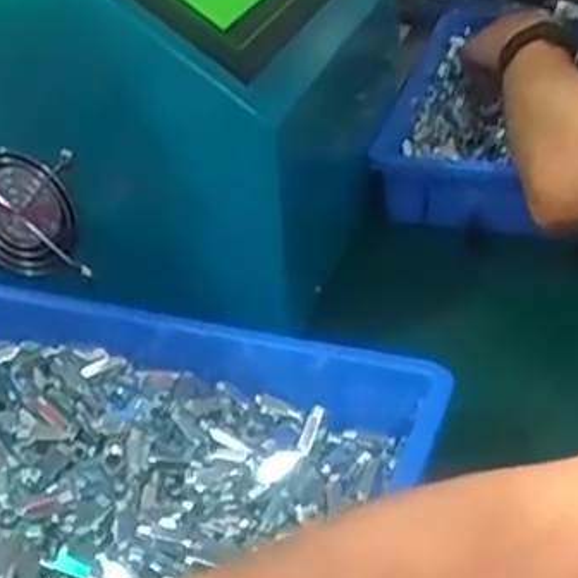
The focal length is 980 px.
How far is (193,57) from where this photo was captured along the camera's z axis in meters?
0.512

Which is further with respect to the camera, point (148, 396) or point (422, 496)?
point (148, 396)

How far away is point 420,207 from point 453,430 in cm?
19.6

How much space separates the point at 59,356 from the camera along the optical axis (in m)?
0.558

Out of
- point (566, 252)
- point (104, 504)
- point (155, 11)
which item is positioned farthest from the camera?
point (566, 252)

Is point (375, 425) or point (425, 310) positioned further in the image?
point (425, 310)

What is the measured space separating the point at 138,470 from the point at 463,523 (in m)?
0.206

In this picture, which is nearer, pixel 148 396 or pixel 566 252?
pixel 148 396

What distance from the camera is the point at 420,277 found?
73.4cm

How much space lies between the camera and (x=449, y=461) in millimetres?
818

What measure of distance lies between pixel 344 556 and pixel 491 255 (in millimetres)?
432

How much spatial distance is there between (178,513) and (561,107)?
1.134 feet

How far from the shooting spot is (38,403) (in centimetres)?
51.7

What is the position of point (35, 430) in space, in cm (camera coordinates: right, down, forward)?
(-12.9, 7.2, 50.0)

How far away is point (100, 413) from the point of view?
51.2 cm

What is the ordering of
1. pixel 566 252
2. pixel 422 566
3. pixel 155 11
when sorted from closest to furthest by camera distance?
1. pixel 422 566
2. pixel 155 11
3. pixel 566 252

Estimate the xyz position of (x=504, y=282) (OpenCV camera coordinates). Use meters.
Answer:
(0.157, -0.005, 0.719)

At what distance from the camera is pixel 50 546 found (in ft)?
1.488

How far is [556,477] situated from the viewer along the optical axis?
33.6cm

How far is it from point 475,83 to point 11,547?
0.625 m

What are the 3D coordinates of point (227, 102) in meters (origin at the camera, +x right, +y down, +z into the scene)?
(-0.033, -0.100, 0.517)

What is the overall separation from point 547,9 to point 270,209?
603 mm

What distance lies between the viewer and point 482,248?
0.718 meters
